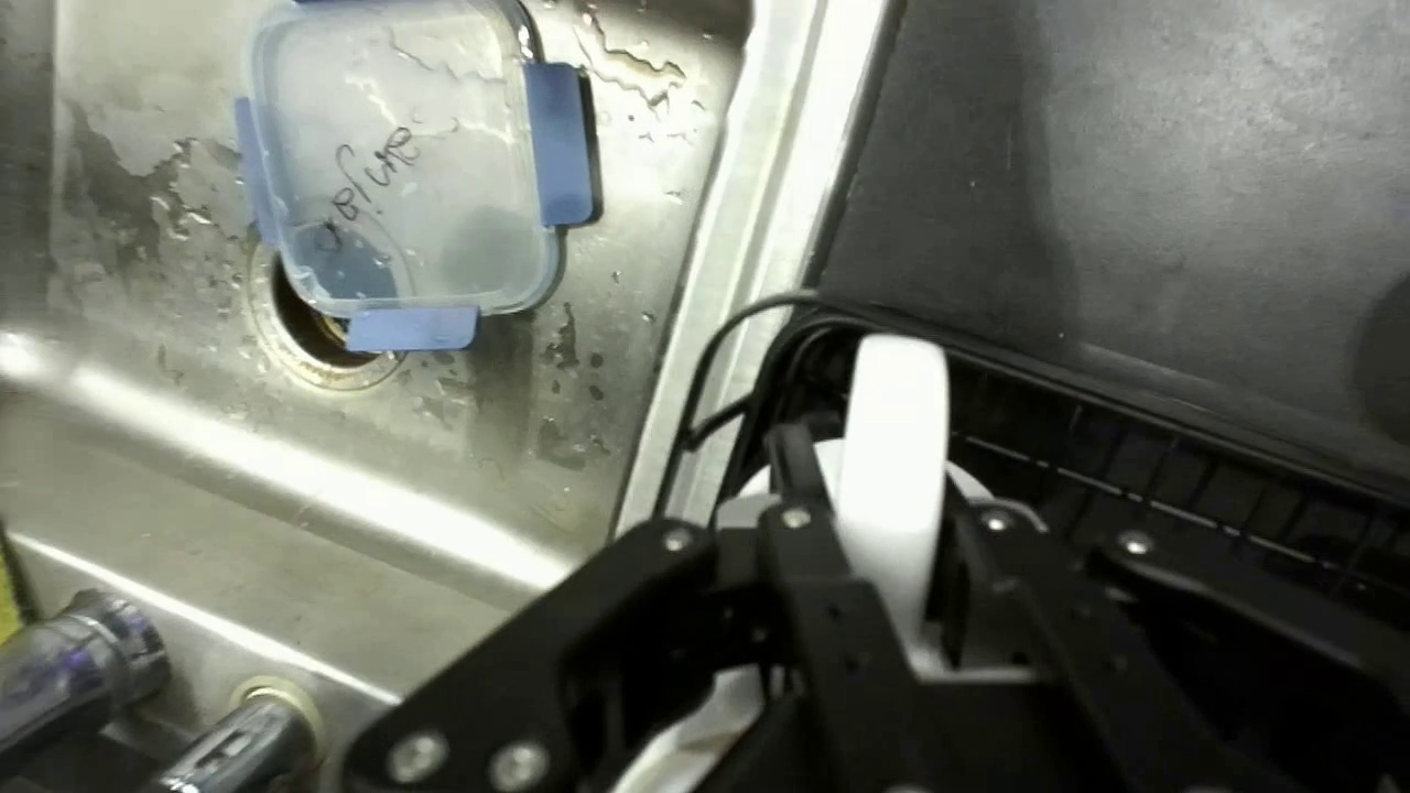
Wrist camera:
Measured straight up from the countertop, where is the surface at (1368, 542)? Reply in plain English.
Relative to the countertop, the height of the surface at (1368, 542) is 4.4 cm.
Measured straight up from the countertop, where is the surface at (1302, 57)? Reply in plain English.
The surface at (1302, 57) is 0.0 cm above the countertop.
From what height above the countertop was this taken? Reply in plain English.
The camera is 29.1 cm above the countertop.
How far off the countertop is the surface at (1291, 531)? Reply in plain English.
The surface at (1291, 531) is 4.3 cm above the countertop.
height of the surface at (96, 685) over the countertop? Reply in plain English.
The surface at (96, 685) is 3.1 cm above the countertop.
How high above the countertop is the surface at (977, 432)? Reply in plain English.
Relative to the countertop, the height of the surface at (977, 432) is 2.2 cm.
